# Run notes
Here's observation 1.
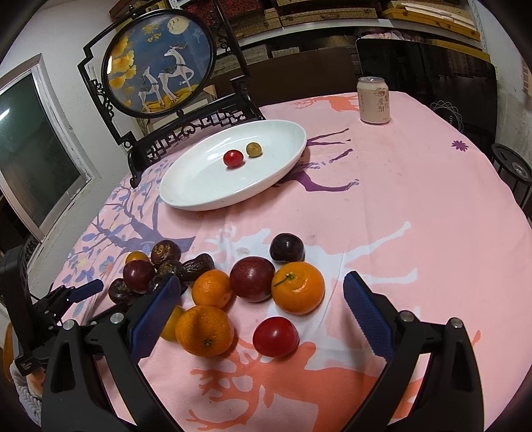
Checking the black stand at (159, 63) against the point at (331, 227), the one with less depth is the point at (331, 227).
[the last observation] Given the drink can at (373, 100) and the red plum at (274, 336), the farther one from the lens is the drink can.
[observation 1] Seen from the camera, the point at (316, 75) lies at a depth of 889mm.
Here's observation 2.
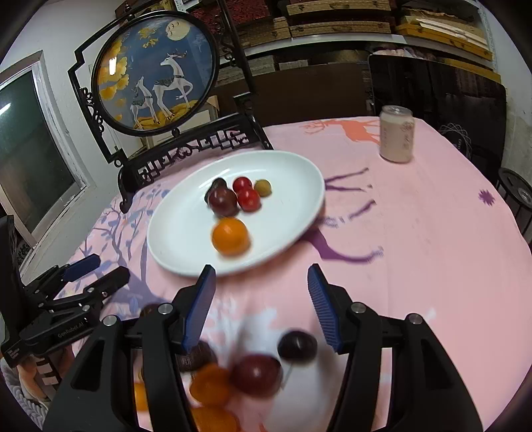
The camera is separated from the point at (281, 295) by 185mm.
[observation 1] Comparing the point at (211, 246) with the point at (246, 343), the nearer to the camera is the point at (246, 343).
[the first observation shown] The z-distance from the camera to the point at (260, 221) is 237mm.
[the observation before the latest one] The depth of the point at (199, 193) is 310mm.
